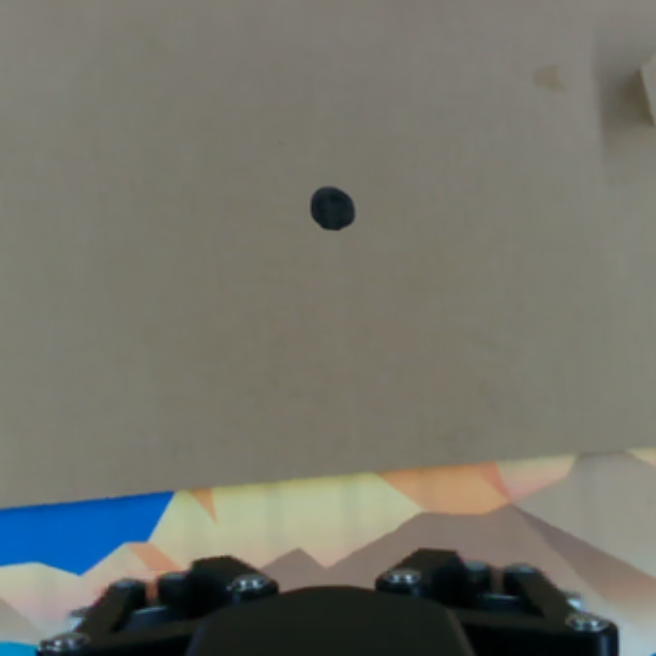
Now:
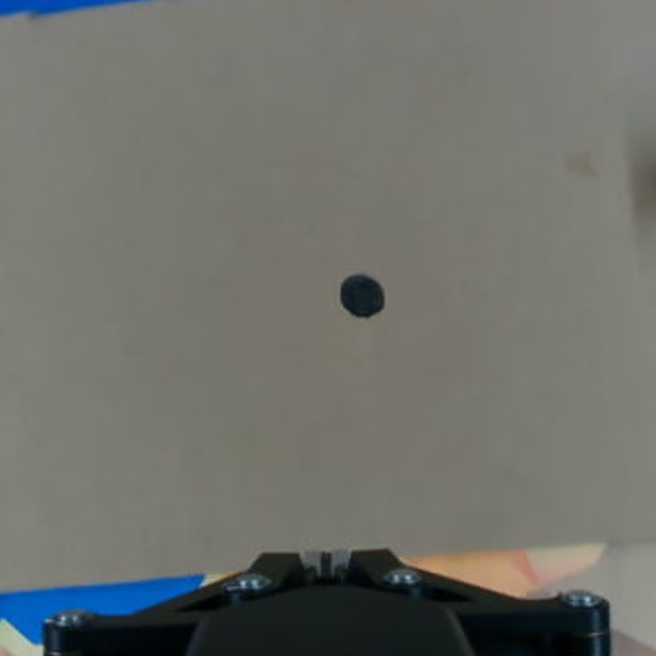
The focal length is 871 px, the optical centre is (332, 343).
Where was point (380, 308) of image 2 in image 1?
[350, 221]
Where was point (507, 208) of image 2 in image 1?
[477, 121]
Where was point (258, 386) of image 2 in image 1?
[228, 300]
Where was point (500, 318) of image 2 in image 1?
[470, 231]
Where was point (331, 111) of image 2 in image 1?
[302, 25]
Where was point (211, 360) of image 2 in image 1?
[182, 274]
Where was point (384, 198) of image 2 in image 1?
[354, 111]
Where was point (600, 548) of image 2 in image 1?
[571, 460]
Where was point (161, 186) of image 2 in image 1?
[132, 99]
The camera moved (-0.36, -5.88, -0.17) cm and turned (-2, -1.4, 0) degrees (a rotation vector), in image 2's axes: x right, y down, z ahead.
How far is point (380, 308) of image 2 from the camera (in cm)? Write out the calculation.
In image 1: (350, 221)
Lens distortion: small
Corrected for the turn = (350, 221) rotated by (2, 1.4, 0) degrees = (371, 190)
Disparity in y = 190 - 308 = -118 px
Pixels from centre = 190 - 343 = -153 px
Depth = (focal length * move down - pixels from centre * move ahead) / disparity = (871 * (-5.88) - (-153) * (-0.17)) / (-118) = (-5121.48 - 26.01) / (-118) = -5147.49 / (-118) = 43.6 cm
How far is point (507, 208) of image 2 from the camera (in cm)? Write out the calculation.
In image 1: (477, 121)
Lens distortion: small
Corrected for the turn = (477, 121) rotated by (2, 1.4, 0) degrees = (500, 87)
Disparity in y = 87 - 208 = -121 px
Pixels from centre = 87 - 343 = -256 px
Depth = (focal length * move down - pixels from centre * move ahead) / disparity = (871 * (-5.88) - (-256) * (-0.17)) / (-121) = (-5121.48 - 43.52) / (-121) = -5165 / (-121) = 42.7 cm
